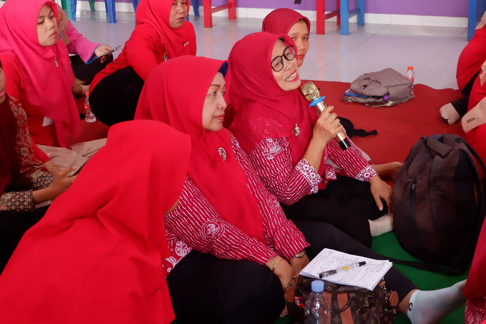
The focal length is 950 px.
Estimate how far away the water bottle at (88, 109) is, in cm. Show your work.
Edge pixels: (86, 91), (94, 122)
Actual size across the line of sight ≈ 16.2 cm
Size in the image = sqrt((94 - 86)^2 + (122 - 91)^2) = 32 px
Depth = focal length * actual size / size in the image = 950 * 16.2 / 32 = 480.9 cm
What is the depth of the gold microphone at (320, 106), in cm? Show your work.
Edge pixels: (303, 84), (350, 145)
Actual size across the line of sight ≈ 26.1 cm
Size in the image = sqrt((350 - 303)^2 + (145 - 84)^2) = 77 px
Depth = focal length * actual size / size in the image = 950 * 26.1 / 77 = 322.0 cm
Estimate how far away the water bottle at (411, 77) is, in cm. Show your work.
Edge pixels: (411, 66), (411, 94)
Actual size across the line of sight ≈ 15.8 cm
Size in the image = 94 - 66 = 28 px
Depth = focal length * actual size / size in the image = 950 * 15.8 / 28 = 536.1 cm
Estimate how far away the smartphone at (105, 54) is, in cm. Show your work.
Edge pixels: (85, 63), (120, 46)
Actual size across the line of sight ≈ 19.8 cm
Size in the image = sqrt((120 - 85)^2 + (63 - 46)^2) = 39 px
Depth = focal length * actual size / size in the image = 950 * 19.8 / 39 = 482.3 cm
